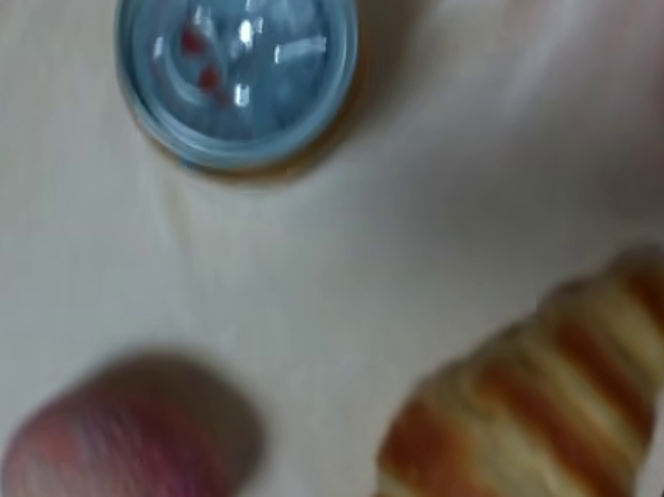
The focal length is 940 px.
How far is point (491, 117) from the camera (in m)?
0.317
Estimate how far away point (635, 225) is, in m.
0.316
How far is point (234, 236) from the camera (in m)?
0.327
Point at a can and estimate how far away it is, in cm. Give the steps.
Pixel: (239, 52)
Opposite edges: (117, 60), (360, 60)
Size in pixels = 360 - 117 = 243 px
Real size ≈ 6.0 cm
Depth = focal length * real size / size in pixels = 940 * 6.0 / 243 = 23.2 cm
